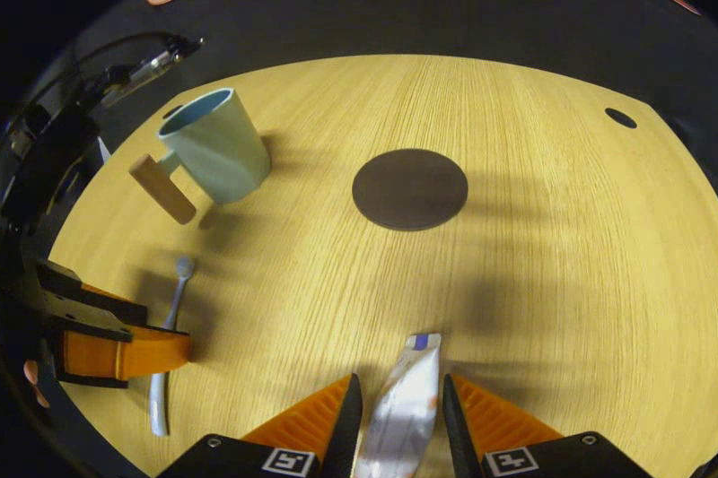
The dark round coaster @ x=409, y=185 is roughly 8.7 centimetres across.
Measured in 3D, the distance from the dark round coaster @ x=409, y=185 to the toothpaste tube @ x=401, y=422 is 17.9 centimetres.
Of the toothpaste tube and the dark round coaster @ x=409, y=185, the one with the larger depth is the dark round coaster.
